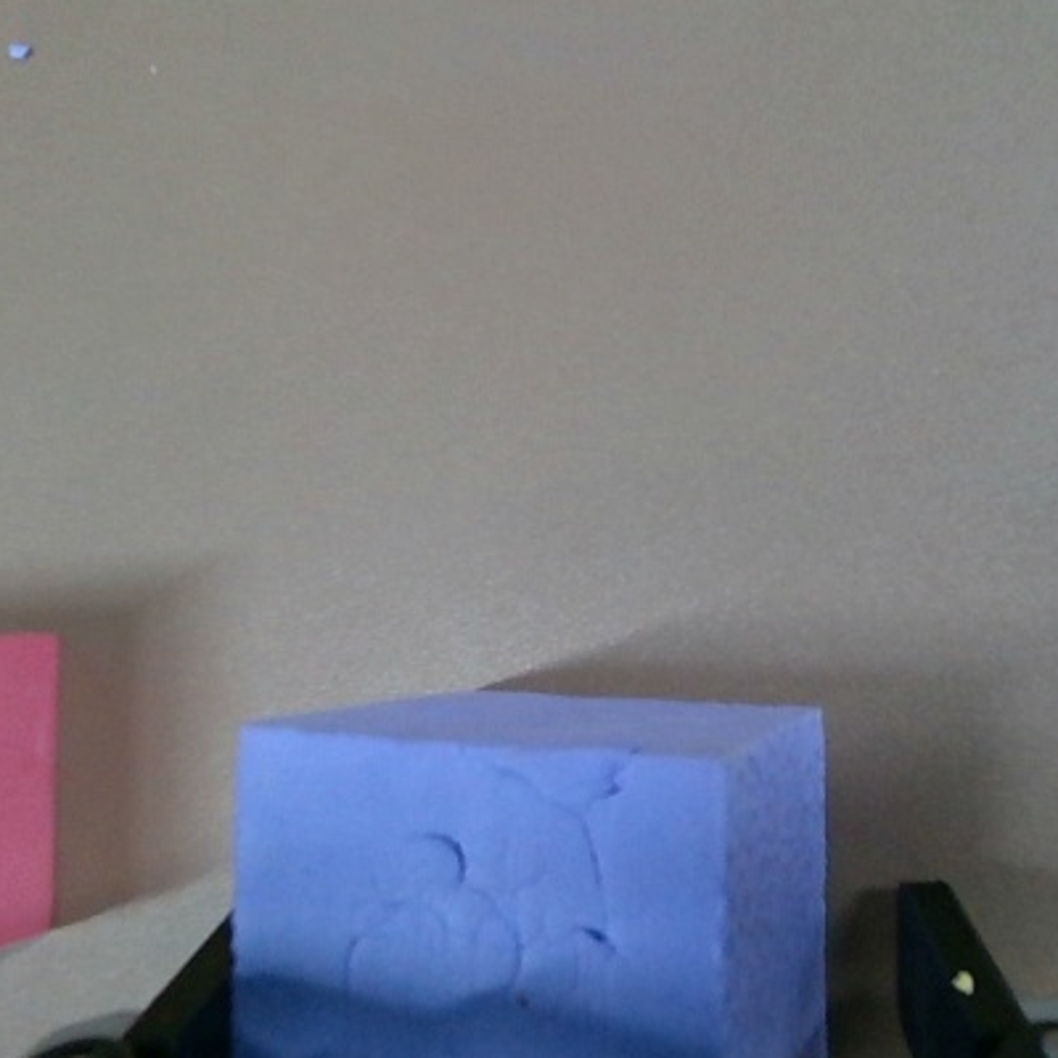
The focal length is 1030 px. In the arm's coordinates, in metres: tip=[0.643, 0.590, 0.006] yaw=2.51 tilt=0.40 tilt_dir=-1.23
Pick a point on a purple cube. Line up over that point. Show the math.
Purple cube: at (535, 919)
Spot straight below the gripper: (602, 900)
Gap right in the picture ≈ 0.015 m (as if seen from straight overhead; perspective puts the point's pixel left of the landing spot)
Gap up in the picture ≈ 0.012 m
Picture right, in the arm's axes = (cos(yaw), sin(yaw)) = (cos(2.51), sin(2.51)) = (-0.807, 0.590)
Picture up, in the arm's axes = (-sin(yaw), cos(yaw)) = (-0.590, -0.807)
Move = gap right × picture right + gap up × picture up = 0.015 × (-0.807, 0.590) + 0.012 × (-0.590, -0.807) = (-0.019, -0.001) m
Target = tip + move = (0.643, 0.590) + (-0.019, -0.001) = (0.624, 0.589) m
Length of the move = √((-0.019)² + (-0.001)²) = 0.019 m
Already lined up (within 0.02 m)? 0.019 < 0.02, so yes
